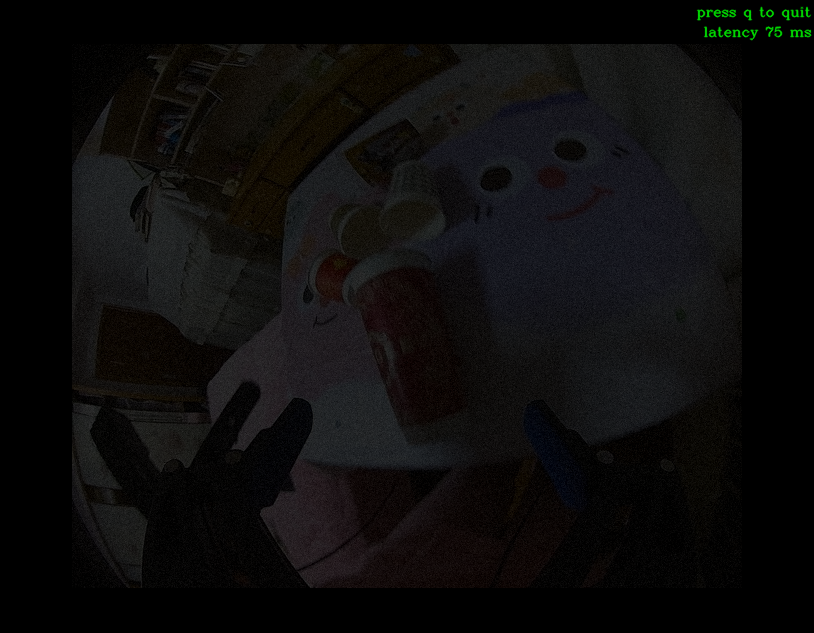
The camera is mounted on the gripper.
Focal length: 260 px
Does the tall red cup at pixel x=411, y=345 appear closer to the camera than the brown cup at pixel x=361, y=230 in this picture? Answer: Yes.
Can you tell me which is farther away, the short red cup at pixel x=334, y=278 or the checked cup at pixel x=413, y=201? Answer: The short red cup.
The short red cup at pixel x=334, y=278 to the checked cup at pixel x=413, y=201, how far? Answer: Approx. 0.130 meters.
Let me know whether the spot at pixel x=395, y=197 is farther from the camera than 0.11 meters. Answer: Yes.
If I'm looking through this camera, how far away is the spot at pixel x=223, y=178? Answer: Approx. 0.943 meters.
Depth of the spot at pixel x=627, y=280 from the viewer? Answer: Approx. 0.163 meters.
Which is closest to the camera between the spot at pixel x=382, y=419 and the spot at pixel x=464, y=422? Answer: The spot at pixel x=464, y=422.
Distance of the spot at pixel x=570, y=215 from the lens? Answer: Approx. 0.194 meters.
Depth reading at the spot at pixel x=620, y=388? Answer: Approx. 0.160 meters.
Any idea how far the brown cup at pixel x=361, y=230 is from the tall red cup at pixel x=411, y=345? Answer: Approx. 0.178 meters.
